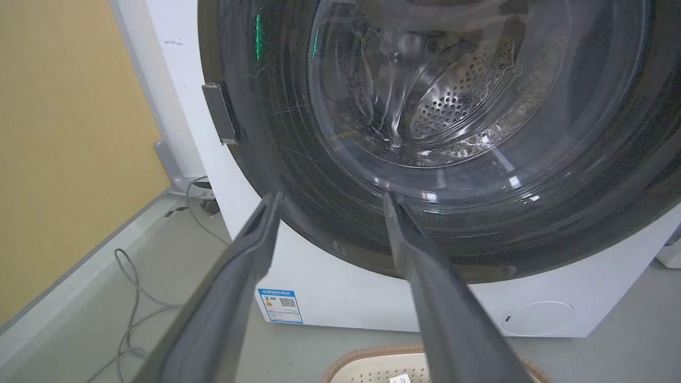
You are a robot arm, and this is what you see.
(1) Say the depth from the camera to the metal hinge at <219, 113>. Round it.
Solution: That's 25cm.
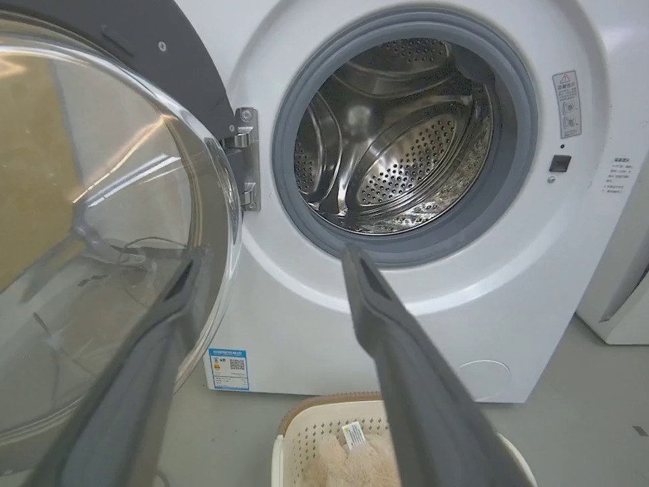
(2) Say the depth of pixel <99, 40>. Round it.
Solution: That's 21cm.
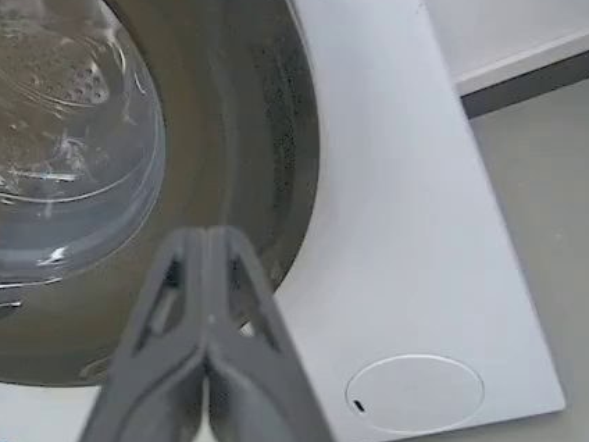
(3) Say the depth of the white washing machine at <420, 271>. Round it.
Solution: That's 52cm.
